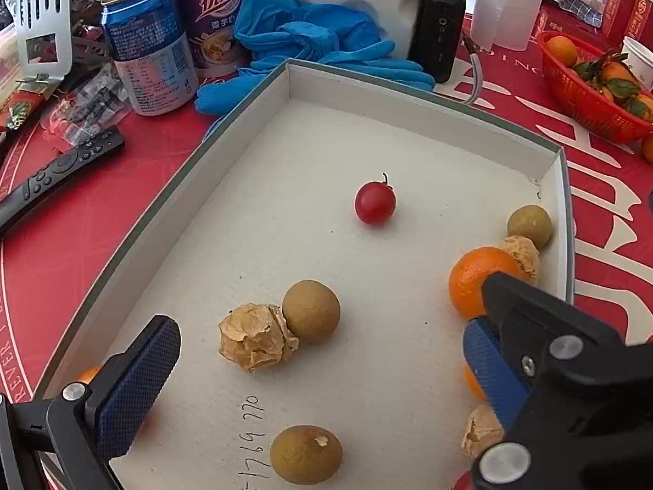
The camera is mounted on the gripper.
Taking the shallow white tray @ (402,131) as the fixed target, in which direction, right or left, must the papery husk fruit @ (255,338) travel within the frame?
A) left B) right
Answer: B
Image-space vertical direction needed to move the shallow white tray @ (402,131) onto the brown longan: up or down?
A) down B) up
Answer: A
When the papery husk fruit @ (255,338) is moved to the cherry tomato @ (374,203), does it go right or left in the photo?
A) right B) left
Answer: A
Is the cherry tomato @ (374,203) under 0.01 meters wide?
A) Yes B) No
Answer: B
